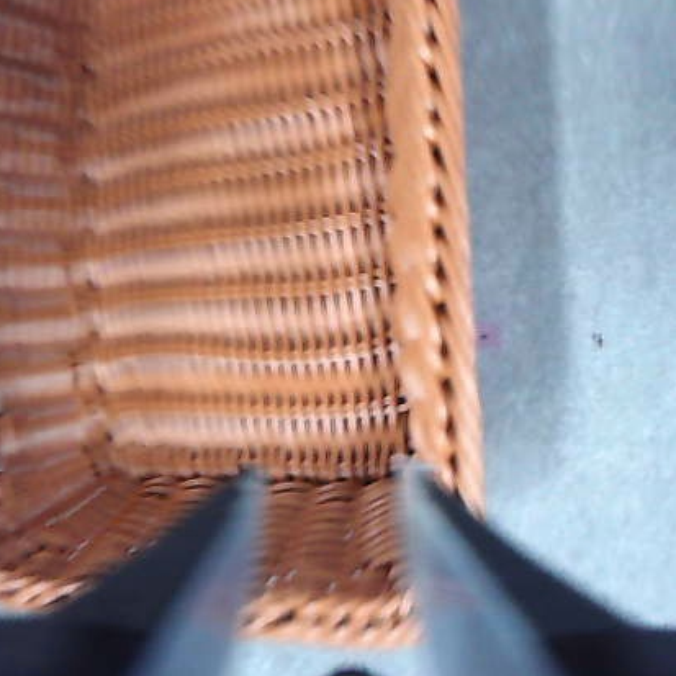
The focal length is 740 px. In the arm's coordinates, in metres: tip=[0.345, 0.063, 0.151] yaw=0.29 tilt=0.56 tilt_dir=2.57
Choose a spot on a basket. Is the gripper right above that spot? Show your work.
Basket: at (184, 226)
Where the gripper would land: (428, 449)
Error right in the image ≈ -0.112 m
Error up in the image ≈ 0.074 m
Image right, in the arm's axes = (cos(yaw), sin(yaw)) = (cos(0.29), sin(0.29)) = (0.958, 0.286)
Image up, in the arm's axes = (-sin(yaw), cos(yaw)) = (-0.286, 0.958)
Move = error right · image right + error up · image up = -0.112 · (0.958, 0.286) + 0.074 · (-0.286, 0.958) = (-0.128, 0.039) m
Target = tip + move = (0.345, 0.063) + (-0.128, 0.039) = (0.217, 0.102) m
Distance to move = √((-0.128)² + 0.039²) = 0.134 m
Lined up (within 0.02 m)? 0.134 ≥ 0.02, so no
